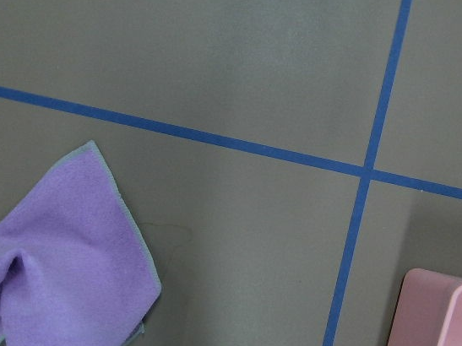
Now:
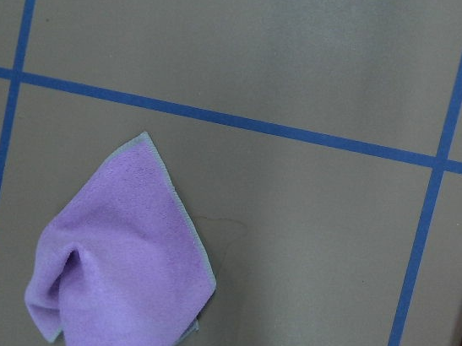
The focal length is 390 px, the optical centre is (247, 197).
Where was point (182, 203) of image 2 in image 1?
[128, 210]
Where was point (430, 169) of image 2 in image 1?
[358, 178]
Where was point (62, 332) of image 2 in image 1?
[4, 339]
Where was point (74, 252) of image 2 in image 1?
[17, 258]
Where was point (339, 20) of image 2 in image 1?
[277, 41]
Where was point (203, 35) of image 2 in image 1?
[150, 50]
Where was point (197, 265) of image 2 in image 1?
[143, 269]
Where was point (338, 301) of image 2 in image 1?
[277, 301]
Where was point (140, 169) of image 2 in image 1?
[87, 176]
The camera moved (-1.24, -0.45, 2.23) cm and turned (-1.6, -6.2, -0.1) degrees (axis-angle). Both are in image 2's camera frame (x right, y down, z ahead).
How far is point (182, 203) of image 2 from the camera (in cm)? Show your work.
Match in image 1: (128, 210)
Lens distortion: small
Corrected for the turn = (128, 210) rotated by (1.6, 6.2, 0.1) degrees = (173, 199)
Shift in x = 173 − 182 = -9 px, too small to triangulate
Depth by eye ≈ 36.1 cm
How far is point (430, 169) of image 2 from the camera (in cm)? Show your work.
Match in image 1: (358, 178)
Lens distortion: small
Corrected for the turn = (358, 178) rotated by (1.6, 6.2, 0.1) degrees = (406, 166)
Shift in x = 406 − 430 = -24 px
Pixels from centre = 406 − 247 = 159 px
Depth = (focal length × move right − pixels from centre × move ahead) / shift = (390 × (-1.24) − 159 × 2.23) / (-24) = (-483.6 − 354.57) / (-24) = -838.17 / (-24) = 34.9 cm
